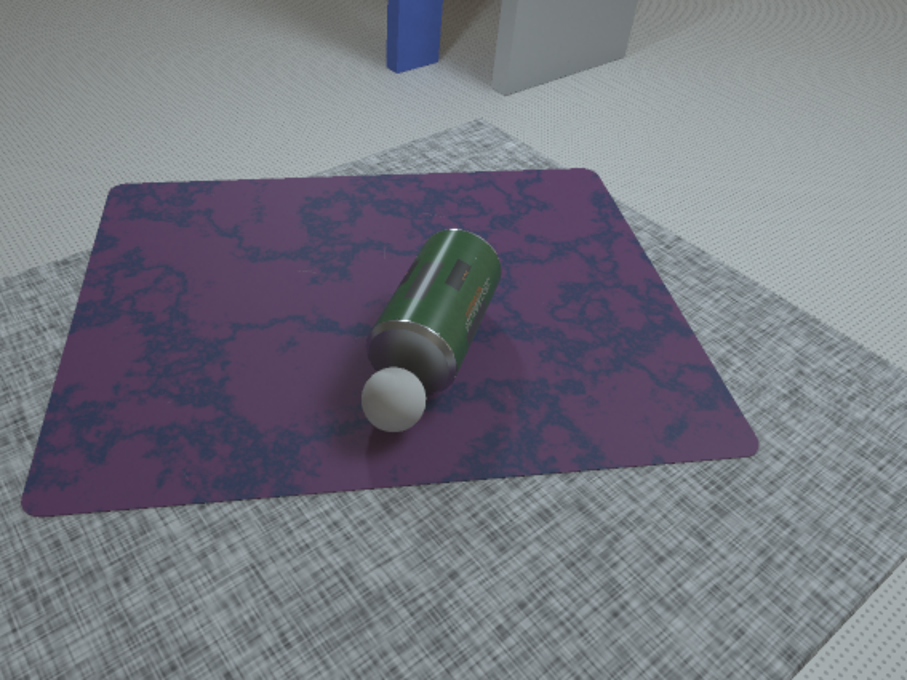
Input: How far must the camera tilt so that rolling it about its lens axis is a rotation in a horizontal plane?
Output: 47°
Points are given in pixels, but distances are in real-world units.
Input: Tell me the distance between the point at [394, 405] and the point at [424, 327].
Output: 55 millimeters
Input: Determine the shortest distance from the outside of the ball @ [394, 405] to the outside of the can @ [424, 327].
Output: 4 millimeters
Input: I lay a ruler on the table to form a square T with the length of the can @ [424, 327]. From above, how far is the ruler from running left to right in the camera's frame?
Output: 13°
